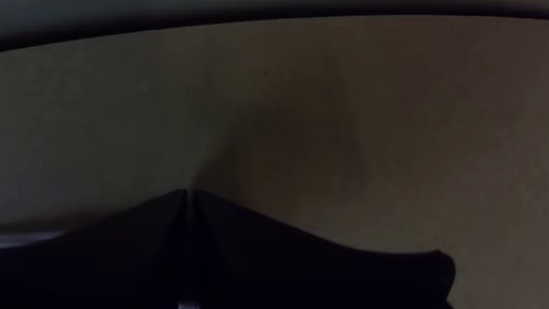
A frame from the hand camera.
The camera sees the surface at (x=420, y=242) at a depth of 5.0 in.
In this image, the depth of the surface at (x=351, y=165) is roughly 5.0 in.
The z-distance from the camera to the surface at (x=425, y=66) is 5.6 in.
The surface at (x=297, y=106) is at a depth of 5.0 in.
